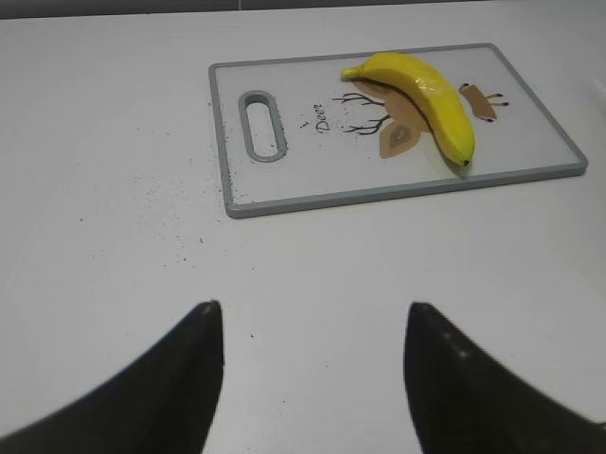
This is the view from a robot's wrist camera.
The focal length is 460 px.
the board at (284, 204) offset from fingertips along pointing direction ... 11.4in
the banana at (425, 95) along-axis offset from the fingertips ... 15.1in
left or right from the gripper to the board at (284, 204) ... left
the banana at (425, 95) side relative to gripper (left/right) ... right
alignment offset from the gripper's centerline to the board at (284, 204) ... left 0.9in / down 2.6in
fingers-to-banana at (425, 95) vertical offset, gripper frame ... up 0.8in
